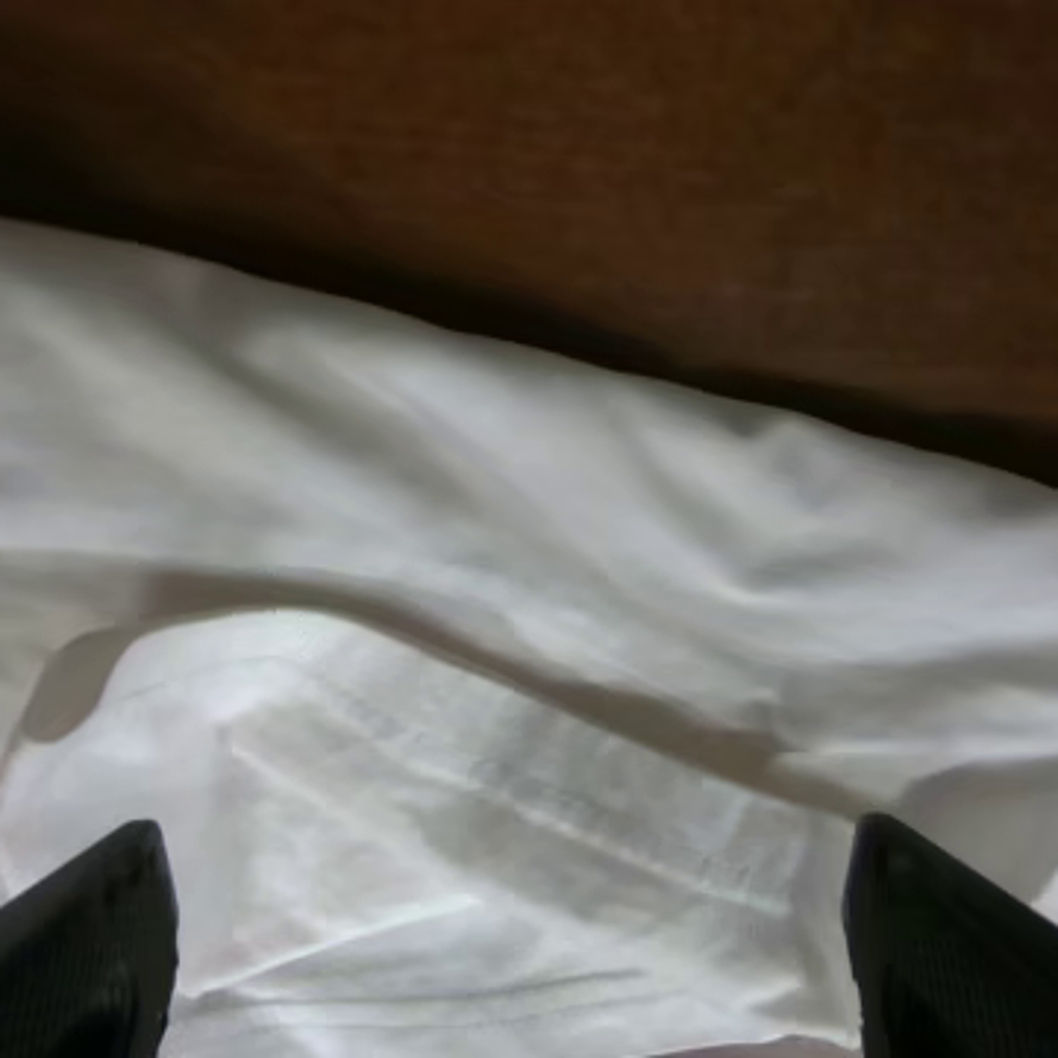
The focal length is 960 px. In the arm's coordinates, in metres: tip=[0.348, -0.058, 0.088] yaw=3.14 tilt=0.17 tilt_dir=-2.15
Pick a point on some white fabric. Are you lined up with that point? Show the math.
White fabric: at (562, 627)
Where the gripper would land: (469, 572)
Gap right in the picture ≈ 0.018 m
Gap up in the picture ≈ -0.012 m
Picture right, in the arm's axes = (cos(yaw), sin(yaw)) = (cos(3.14), sin(3.14)) = (-1.000, 0.002)
Picture up, in the arm's axes = (-sin(yaw), cos(yaw)) = (-0.002, -1.000)
Move = gap right × picture right + gap up × picture up = 0.018 × (-1.000, 0.002) + (-0.012) × (-0.002, -1.000) = (-0.018, 0.012) m
New position = tip + move = (0.348, -0.058) + (-0.018, 0.012) = (0.330, -0.046) m
Length of the move = √((-0.018)² + 0.012²) = 0.022 m
Lined up (within 0.02 m)? 0.022 ≥ 0.02, so no
